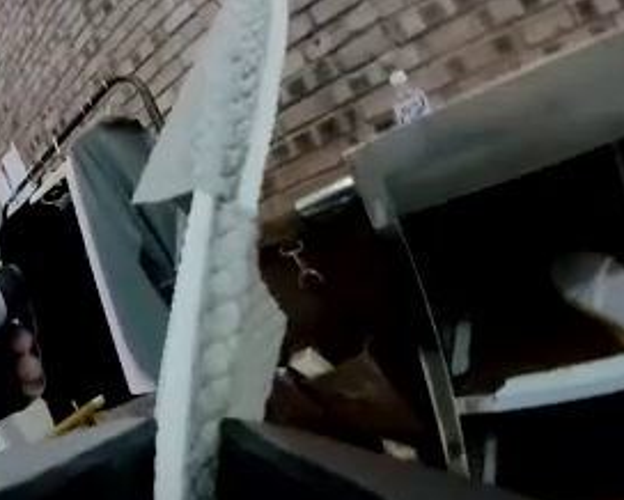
distance the slipper @ x=225, y=193 to the spot at x=363, y=122 (cm):
73
distance the spot at x=418, y=168 to the spot at x=143, y=163 (cm):
63
distance the spot at x=310, y=375 to the spot at x=248, y=175 (cm):
36
distance the spot at x=74, y=173 to the spot at x=336, y=191 (cm):
48
